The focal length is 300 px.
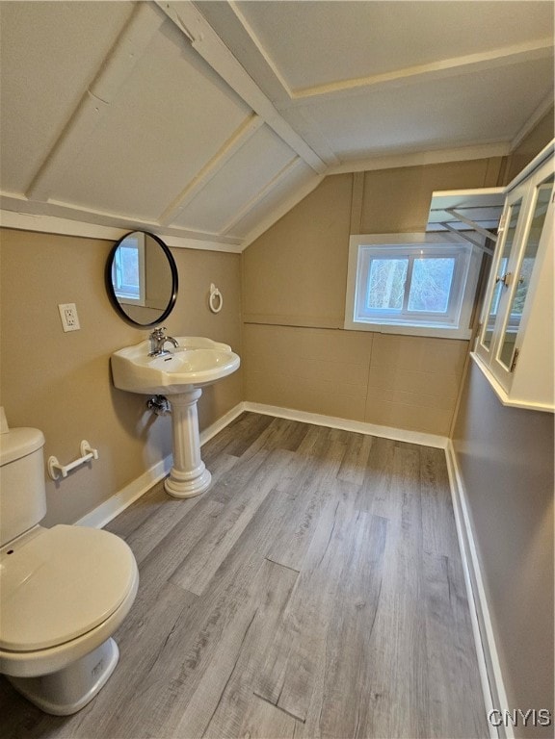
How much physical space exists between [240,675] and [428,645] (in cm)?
72

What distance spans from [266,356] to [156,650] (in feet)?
6.94

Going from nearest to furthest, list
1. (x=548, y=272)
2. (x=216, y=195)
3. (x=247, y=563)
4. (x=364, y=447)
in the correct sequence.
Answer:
1. (x=548, y=272)
2. (x=247, y=563)
3. (x=216, y=195)
4. (x=364, y=447)

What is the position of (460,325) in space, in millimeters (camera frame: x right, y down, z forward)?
(1297, -311, 2154)

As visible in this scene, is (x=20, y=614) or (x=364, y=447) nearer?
(x=20, y=614)

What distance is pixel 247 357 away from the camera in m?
2.94

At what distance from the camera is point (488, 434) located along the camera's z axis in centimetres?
149

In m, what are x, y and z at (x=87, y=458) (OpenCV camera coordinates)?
(-0.94, 0.44, 1.50)

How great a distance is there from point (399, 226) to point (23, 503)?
8.41 ft

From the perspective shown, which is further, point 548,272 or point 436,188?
point 436,188

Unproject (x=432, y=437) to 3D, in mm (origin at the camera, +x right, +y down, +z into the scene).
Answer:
(1253, 550, 2457)

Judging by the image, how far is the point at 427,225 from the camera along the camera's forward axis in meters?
2.04

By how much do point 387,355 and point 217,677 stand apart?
6.91 feet

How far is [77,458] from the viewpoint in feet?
4.98

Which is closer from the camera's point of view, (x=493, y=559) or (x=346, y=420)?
(x=493, y=559)

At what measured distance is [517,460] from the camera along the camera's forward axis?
44.3 inches

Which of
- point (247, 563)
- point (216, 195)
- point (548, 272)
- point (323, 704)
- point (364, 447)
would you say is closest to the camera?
point (548, 272)

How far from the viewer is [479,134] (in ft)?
5.54

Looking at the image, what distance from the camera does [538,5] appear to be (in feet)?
2.93

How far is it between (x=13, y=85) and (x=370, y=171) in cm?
199

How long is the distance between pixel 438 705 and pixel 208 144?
2356 mm

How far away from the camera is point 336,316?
2.50 meters

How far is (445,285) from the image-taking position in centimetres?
224
